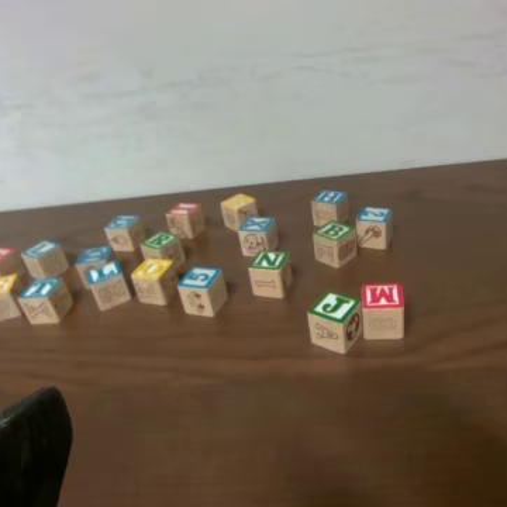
Are my fingertips within 20 centimetres of the yellow block at [152, 269]?
A: No
B: Yes
Answer:
A
How far does the arm still need to advance before the fingertips are even with the yellow-faced wooden cube at [240, 206]?
A: 22.4 centimetres
B: 40.6 centimetres
C: 12.4 centimetres
Answer:
B
How far should you strafe to line up with the yellow-faced wooden cube at [240, 206]?
A: left by 5.4 centimetres
B: right by 5.4 centimetres
Answer:
A
